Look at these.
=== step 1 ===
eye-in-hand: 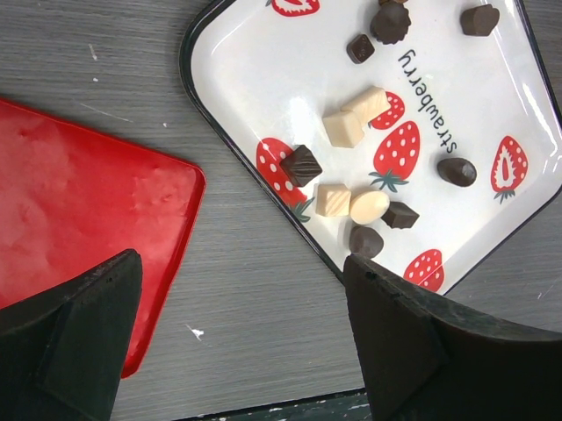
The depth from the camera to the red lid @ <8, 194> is two hundred fifty-three millimetres.
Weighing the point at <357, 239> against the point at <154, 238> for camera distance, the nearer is the point at <154, 238>.
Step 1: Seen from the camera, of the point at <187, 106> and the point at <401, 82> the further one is the point at <401, 82>.
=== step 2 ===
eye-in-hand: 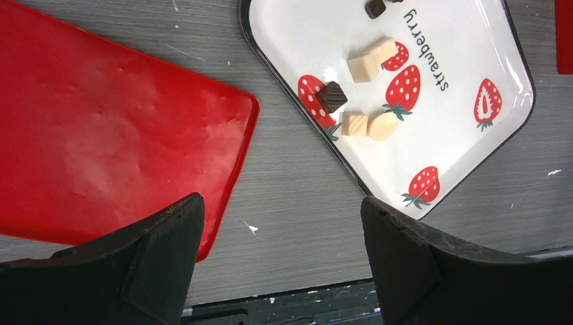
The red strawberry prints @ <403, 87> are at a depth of three hundred forty-seven millimetres.
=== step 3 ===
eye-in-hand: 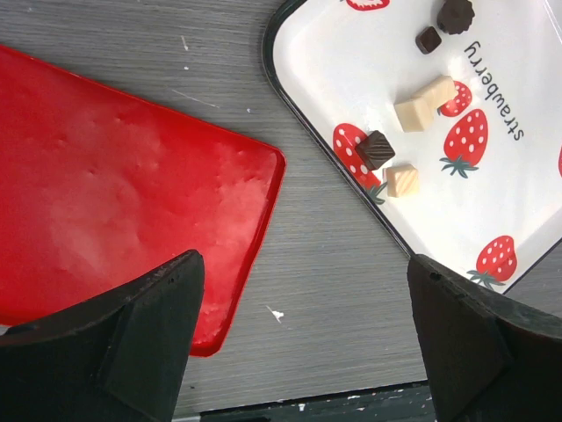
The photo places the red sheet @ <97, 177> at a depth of three hundred five millimetres.
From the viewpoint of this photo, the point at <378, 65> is three hundred seventeen millimetres away.
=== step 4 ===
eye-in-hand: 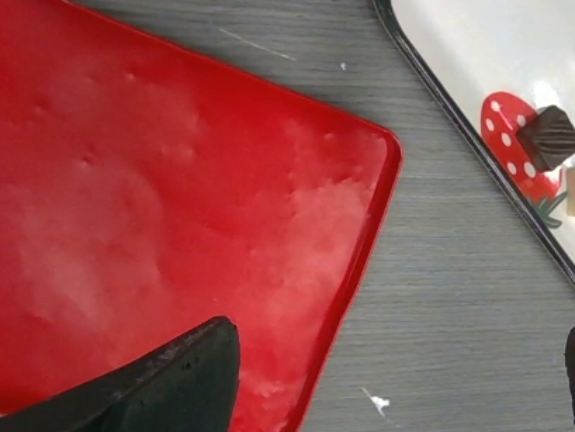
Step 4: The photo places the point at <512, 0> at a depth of two hundred ninety-six millimetres.
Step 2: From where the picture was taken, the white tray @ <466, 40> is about three hundred fifty-one millimetres away.
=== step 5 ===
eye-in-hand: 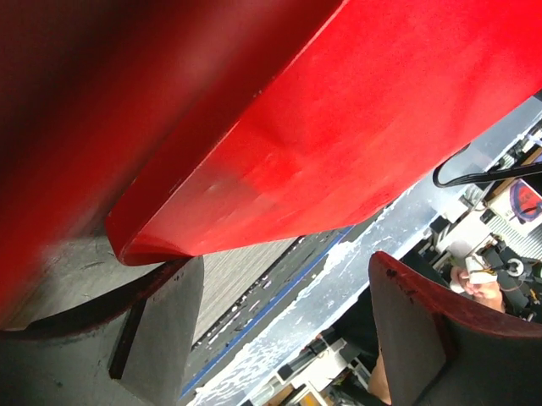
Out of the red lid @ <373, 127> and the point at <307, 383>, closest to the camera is the red lid @ <373, 127>.
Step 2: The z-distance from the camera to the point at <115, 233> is ninety-three millimetres.
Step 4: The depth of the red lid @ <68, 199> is three hundred eighteen millimetres.
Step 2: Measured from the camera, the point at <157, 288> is ninety-five millimetres away.
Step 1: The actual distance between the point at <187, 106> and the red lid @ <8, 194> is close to one hundred forty-three millimetres.
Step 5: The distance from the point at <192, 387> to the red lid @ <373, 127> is three hundred millimetres.
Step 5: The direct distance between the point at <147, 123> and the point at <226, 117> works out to eighteen millimetres.
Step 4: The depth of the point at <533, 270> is three hundred thirty-two millimetres.
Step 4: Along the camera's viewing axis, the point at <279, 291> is three hundred thirty millimetres out.
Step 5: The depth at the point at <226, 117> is eighty-four millimetres.
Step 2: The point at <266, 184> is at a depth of three hundred forty millimetres.
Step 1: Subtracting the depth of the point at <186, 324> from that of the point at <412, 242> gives fifty-seven millimetres.
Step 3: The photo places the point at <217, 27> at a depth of two hundred ninety-three millimetres.
